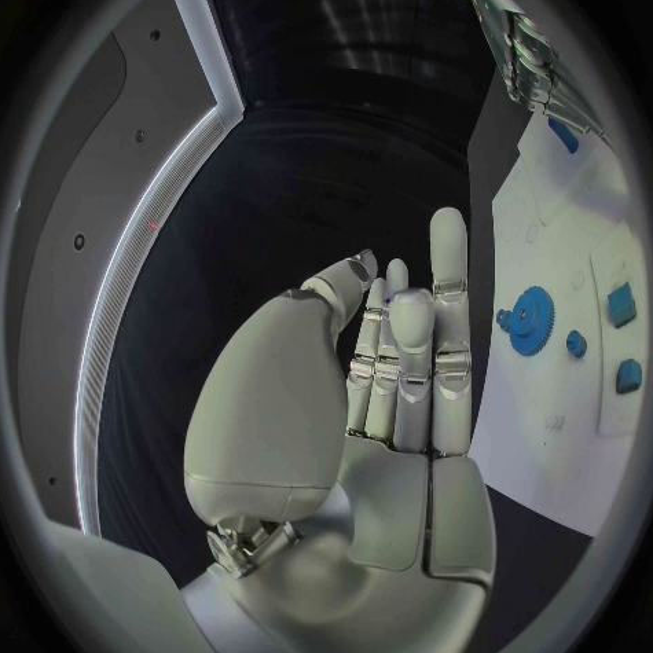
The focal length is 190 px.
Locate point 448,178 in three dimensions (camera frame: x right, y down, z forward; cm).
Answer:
(59.9, -58.5, 69.1)

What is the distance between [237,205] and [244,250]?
0.865 feet

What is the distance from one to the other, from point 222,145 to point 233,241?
3.019ft

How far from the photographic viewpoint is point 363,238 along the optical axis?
662 millimetres

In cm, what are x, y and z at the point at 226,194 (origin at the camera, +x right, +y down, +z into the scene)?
(-55.7, -58.6, 85.5)

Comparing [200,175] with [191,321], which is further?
[200,175]

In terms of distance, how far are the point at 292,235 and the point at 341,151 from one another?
478 millimetres

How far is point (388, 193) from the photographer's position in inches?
27.52

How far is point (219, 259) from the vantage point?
2.457 ft

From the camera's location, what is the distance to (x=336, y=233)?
2.244ft

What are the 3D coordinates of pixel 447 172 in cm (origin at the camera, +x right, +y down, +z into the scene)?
(60.5, -62.0, 70.1)

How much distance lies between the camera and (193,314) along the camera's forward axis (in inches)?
27.80

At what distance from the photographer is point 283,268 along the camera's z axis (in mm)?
682

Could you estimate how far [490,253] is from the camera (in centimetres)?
24.9

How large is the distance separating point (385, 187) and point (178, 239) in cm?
112.7

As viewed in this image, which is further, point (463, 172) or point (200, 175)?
point (200, 175)

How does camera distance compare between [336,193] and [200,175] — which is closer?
[336,193]

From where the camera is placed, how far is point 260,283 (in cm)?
68.5

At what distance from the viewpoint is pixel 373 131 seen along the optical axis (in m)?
0.817

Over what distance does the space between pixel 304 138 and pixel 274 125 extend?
0.326 m

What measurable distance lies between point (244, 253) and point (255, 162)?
0.532 m
